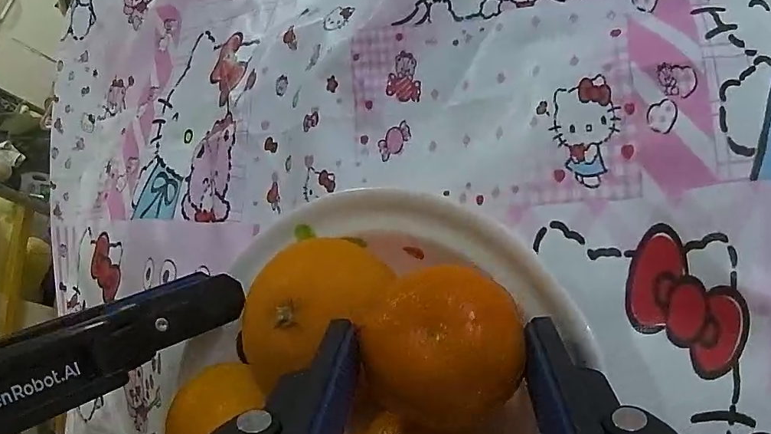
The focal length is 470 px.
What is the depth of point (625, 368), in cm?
12.5
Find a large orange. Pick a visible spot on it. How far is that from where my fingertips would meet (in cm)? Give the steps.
Where the fingertips would meet: at (443, 343), depth ≈ 12.9 cm
Large orange: at (443, 351), depth ≈ 10.4 cm
Ahead = object depth - fingertip depth = 10.4 - 12.9 = -2.5 cm
Right of the fingertips ≈ 0.0 cm
Down from the fingertips ≈ -0.5 cm
Straight-line distance = √(ahead² + right² + down²) = √((-2.5)² + 0.0² + (-0.5)²) = 2.5 cm
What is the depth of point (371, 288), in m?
0.14
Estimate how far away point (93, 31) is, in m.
0.33
